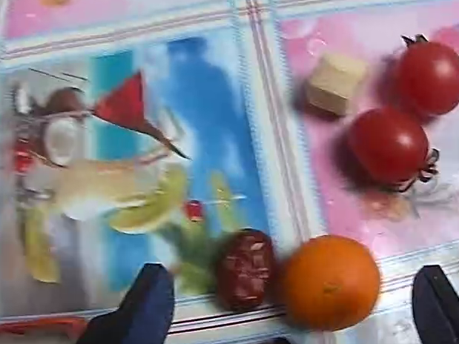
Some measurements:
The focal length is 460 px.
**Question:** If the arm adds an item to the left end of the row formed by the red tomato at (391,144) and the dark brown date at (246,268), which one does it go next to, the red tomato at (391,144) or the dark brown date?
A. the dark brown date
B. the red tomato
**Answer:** A

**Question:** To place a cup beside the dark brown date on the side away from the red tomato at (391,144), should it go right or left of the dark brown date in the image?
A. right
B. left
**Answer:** B

